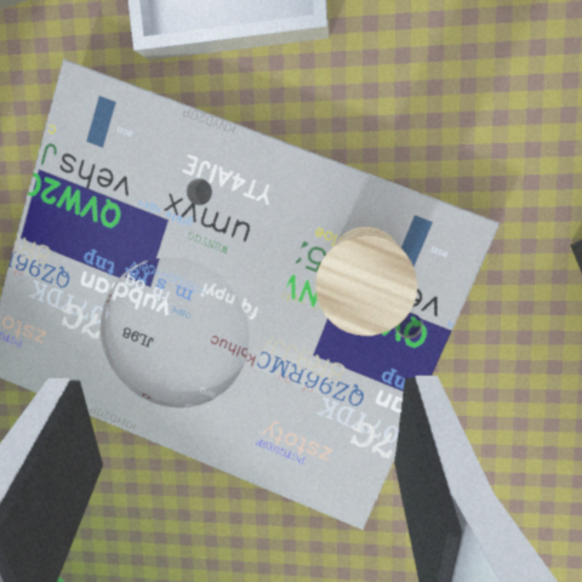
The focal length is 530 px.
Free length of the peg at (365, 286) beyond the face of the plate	2.0 in
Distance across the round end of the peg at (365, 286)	0.9 in
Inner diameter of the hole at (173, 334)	2.0 in
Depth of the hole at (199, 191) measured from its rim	0.4 in
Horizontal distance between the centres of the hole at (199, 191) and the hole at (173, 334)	1.9 in
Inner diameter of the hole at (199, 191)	0.3 in
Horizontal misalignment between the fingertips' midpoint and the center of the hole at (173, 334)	1.6 in
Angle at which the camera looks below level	78 deg
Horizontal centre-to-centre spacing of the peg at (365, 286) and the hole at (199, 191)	2.3 in
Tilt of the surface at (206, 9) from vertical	90 deg
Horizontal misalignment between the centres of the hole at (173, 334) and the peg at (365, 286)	2.7 in
